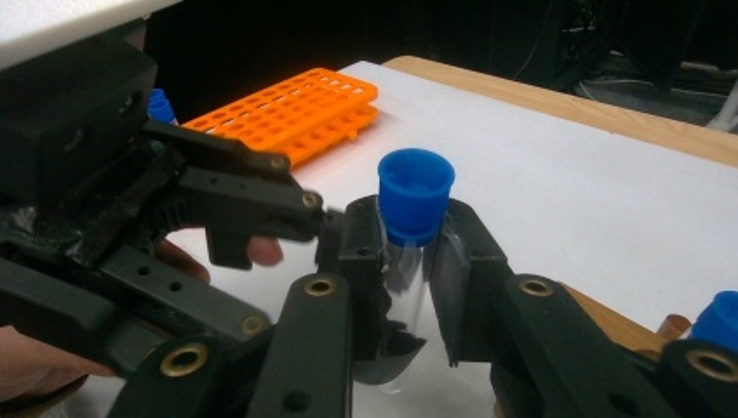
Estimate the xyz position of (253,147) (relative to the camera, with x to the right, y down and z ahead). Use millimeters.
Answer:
(-110, -61, 364)

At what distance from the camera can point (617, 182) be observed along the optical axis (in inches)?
12.92

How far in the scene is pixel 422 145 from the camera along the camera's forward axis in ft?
1.357

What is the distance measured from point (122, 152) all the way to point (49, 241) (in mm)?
39

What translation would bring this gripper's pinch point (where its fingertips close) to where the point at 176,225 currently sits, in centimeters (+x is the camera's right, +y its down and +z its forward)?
(-8.2, -0.2, 3.1)

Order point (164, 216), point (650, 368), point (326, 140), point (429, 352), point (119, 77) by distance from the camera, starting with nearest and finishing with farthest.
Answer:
point (650, 368) < point (119, 77) < point (164, 216) < point (429, 352) < point (326, 140)

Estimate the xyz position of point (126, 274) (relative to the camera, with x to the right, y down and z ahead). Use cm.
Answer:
(-6.7, 1.8, 10.5)

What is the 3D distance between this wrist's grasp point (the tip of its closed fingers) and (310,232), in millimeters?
46

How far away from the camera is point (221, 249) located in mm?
164

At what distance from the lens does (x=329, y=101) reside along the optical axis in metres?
0.417

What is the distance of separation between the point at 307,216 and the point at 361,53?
1461mm

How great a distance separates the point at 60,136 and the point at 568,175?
0.361 meters

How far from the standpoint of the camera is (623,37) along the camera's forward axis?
168.1 cm

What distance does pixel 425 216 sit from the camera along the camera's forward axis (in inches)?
2.82

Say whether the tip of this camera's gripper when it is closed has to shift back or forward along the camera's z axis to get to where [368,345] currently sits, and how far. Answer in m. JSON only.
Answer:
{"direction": "back", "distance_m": 0.028}

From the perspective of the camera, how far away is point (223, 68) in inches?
42.54

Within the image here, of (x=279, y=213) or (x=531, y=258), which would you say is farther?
(x=531, y=258)

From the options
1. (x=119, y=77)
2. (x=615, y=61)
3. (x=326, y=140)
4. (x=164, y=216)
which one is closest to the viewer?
(x=119, y=77)

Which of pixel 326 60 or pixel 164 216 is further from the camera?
pixel 326 60

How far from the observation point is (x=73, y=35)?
93 mm

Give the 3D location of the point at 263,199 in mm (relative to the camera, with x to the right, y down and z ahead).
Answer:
(-38, -4, 140)

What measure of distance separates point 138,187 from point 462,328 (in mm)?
111

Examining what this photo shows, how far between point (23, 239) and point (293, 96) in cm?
36.8

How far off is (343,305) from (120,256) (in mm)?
80

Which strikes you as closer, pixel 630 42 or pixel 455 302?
pixel 455 302

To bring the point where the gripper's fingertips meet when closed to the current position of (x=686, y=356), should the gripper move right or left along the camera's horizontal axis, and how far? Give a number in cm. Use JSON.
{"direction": "right", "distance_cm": 4.0}

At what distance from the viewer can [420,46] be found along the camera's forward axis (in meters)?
1.588
